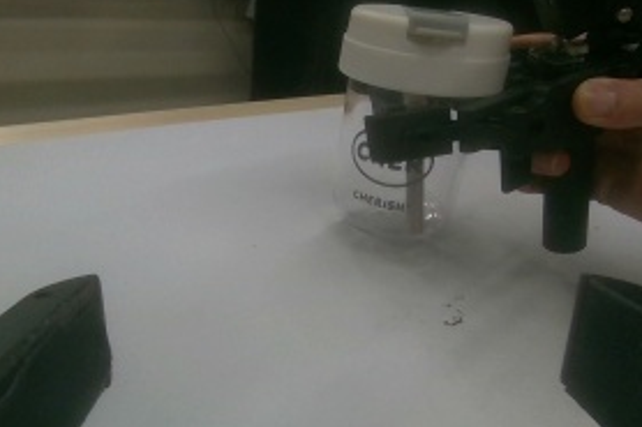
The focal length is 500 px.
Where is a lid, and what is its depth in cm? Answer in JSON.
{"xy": [426, 51], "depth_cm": 22.5}
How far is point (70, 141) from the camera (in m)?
0.381
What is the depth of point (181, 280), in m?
0.251
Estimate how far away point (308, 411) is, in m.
0.189
